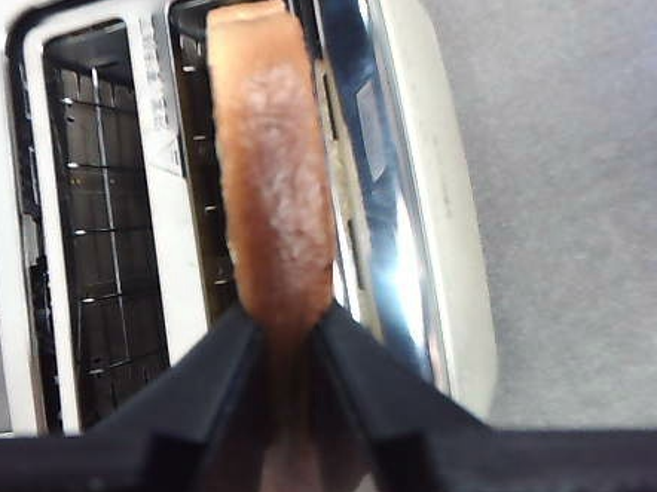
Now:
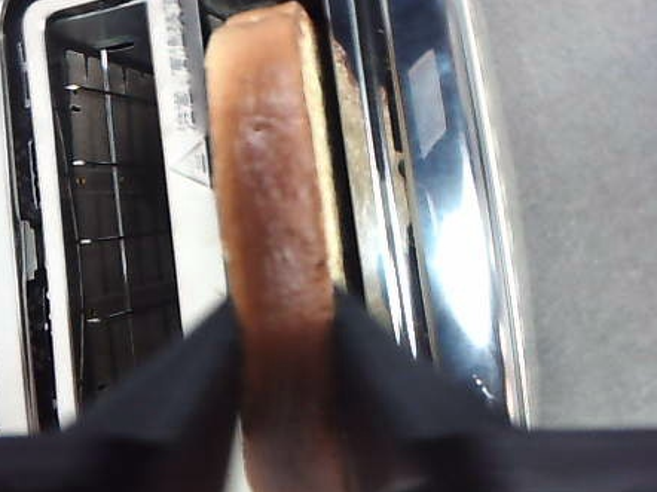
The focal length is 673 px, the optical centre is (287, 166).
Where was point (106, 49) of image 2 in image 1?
[96, 68]
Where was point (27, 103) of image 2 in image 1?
[28, 116]
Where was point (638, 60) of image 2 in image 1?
[575, 65]
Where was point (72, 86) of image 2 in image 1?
[66, 100]
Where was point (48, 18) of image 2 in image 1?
[45, 43]
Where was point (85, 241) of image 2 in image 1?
[80, 232]
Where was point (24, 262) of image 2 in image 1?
[27, 251]
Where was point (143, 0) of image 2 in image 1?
[124, 25]
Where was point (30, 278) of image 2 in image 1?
[32, 265]
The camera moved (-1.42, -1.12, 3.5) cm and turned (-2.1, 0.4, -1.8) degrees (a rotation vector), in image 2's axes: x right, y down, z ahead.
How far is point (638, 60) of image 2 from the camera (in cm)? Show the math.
Match in image 1: (575, 65)
Lens distortion: small
Without the rotation = (575, 65) rotated by (2.1, -0.4, 1.8) degrees = (575, 49)
Disparity in x = 575 - 638 = -63 px
Pixels from centre = 575 - 287 = 288 px
Depth = (focal length * move right - pixels from centre * move ahead) / disparity = (673 * (-1.42) - 288 * 3.5) / (-63) = (-955.66 - 1008) / (-63) = -1963.66 / (-63) = 31.2 cm
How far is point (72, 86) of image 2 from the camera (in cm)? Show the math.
Match in image 1: (66, 100)
Lens distortion: small
Without the rotation = (66, 100) rotated by (2.1, -0.4, 1.8) degrees = (62, 68)
Disparity in y = 68 - 86 = -18 px
Pixels from centre = 68 - 166 = -98 px
Depth = (focal length * move down - pixels from centre * move ahead) / disparity = (673 * (-1.12) - (-98) * 3.5) / (-18) = (-753.76 - (-343)) / (-18) = -410.76 / (-18) = 22.8 cm
